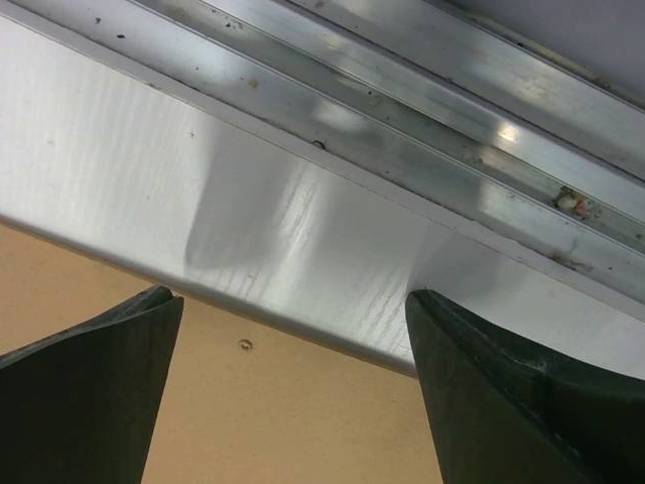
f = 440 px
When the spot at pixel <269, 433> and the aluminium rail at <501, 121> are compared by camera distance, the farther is the spot at pixel <269, 433>.
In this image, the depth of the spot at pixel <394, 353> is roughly 6.5 in.
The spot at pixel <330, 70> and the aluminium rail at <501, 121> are 2.1 in apart.
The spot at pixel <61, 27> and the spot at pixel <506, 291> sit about 6.6 in from each other.
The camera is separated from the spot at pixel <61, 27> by 5.3 in.
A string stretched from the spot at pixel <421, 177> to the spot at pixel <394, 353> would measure 2.6 in.
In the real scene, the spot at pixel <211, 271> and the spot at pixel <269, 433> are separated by 3.1 in, point to point.
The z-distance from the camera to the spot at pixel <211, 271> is 6.3 in.
